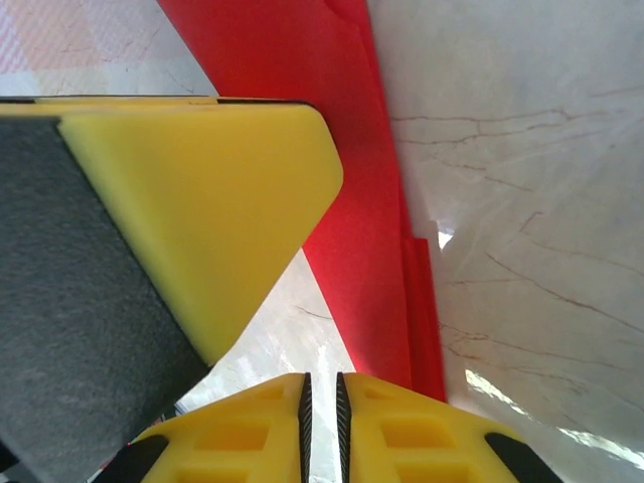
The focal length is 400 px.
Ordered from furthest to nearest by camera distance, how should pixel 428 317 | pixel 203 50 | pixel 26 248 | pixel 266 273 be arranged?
pixel 203 50 → pixel 428 317 → pixel 266 273 → pixel 26 248

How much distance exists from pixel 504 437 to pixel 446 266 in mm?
32

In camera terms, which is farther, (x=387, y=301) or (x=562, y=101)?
(x=387, y=301)

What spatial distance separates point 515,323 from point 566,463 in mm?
31

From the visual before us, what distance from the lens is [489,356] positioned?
81 mm

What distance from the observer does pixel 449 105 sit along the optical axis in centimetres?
6.8

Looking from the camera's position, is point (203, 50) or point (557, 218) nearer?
point (557, 218)

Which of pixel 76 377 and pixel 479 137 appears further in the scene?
pixel 479 137

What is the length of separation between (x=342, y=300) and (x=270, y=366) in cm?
7.2

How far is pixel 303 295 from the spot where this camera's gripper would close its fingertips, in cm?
3.6

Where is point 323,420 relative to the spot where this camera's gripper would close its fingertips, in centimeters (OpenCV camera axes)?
(0.1, 3.0, 5.2)

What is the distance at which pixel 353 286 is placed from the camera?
9.9 centimetres

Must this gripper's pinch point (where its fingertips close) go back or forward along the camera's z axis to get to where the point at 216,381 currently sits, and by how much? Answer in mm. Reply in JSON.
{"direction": "forward", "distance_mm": 128}

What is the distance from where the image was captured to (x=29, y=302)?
0.04m

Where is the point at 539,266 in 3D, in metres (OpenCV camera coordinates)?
(0.038, 0.004, 0.067)

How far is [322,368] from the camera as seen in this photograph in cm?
13.2

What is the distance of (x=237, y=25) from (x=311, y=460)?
0.16m

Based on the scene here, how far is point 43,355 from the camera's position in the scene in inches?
1.72

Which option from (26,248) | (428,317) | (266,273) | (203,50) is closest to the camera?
(26,248)

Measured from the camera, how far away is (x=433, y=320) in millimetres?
87

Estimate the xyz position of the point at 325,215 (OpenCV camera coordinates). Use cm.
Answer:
(0.2, -0.7, 9.6)

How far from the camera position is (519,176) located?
2.51 inches

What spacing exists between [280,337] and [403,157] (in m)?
0.09

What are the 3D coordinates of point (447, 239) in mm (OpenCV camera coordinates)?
(26, -1, 78)

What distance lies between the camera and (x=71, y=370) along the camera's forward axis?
0.04 metres

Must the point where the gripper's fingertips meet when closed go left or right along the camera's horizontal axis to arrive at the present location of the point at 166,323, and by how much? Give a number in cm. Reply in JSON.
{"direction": "left", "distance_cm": 2.0}
